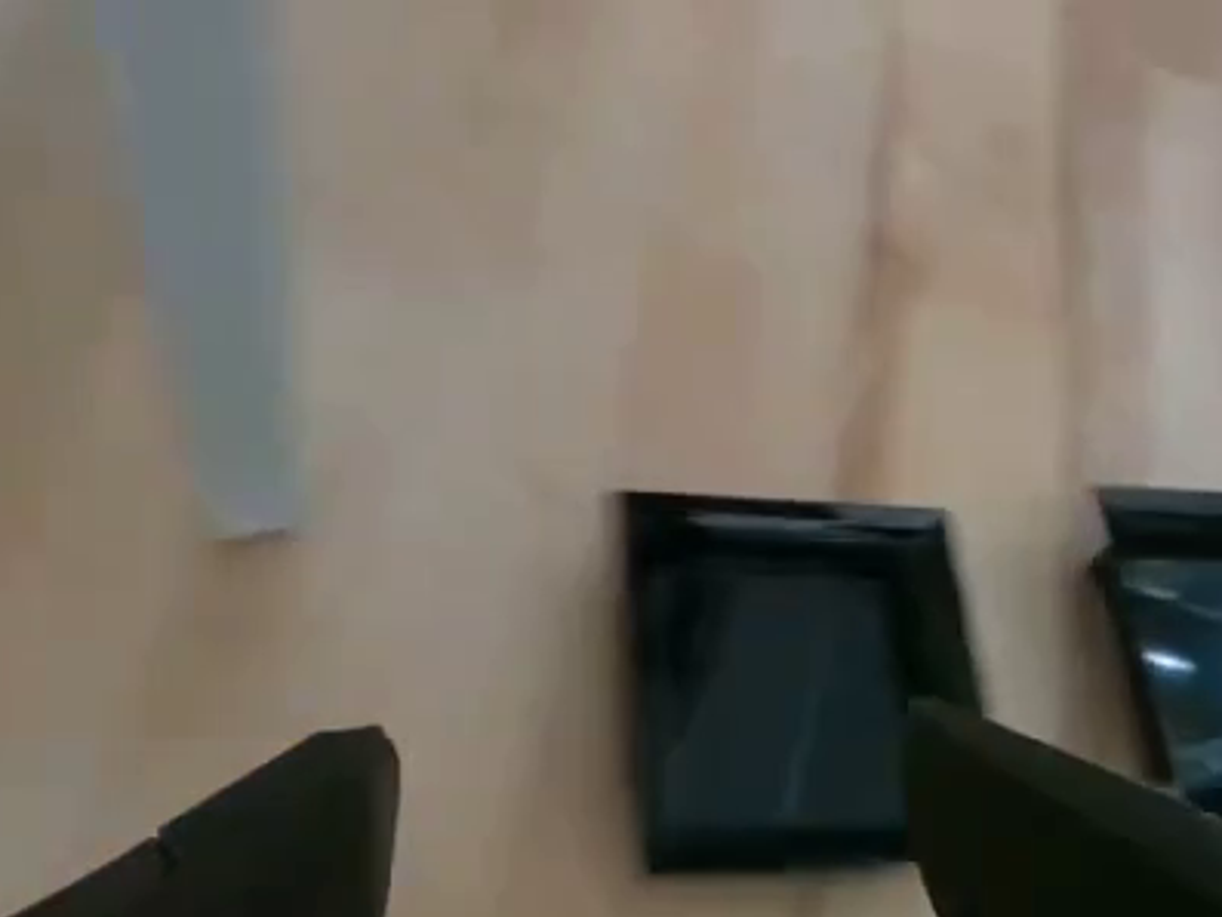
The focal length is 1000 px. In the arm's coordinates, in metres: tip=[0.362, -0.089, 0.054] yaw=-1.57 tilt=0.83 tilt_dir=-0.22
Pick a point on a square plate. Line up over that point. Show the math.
Square plate: at (795, 598)
Going straight down, the gripper lands at: (532, 834)
Gap right in the image ≈ 0.045 m
Gap up in the image ≈ 0.041 m
Image right, in the arm's axes = (cos(yaw), sin(yaw)) = (cos(-1.57), sin(-1.57)) = (0.001, -1.000)
Image up, in the arm's axes = (-sin(yaw), cos(yaw)) = (1.000, 0.001)
Move = gap right × image right + gap up × image up = 0.045 × (0.001, -1.000) + 0.041 × (1.000, 0.001) = (0.041, -0.045) m
Goal = tip + move = (0.362, -0.089) + (0.041, -0.045) = (0.403, -0.134) m
Distance to move = √(0.041² + (-0.045)²) = 0.061 m
Lined up to begin with (within 0.02 m)? 0.061 ≥ 0.02, so no
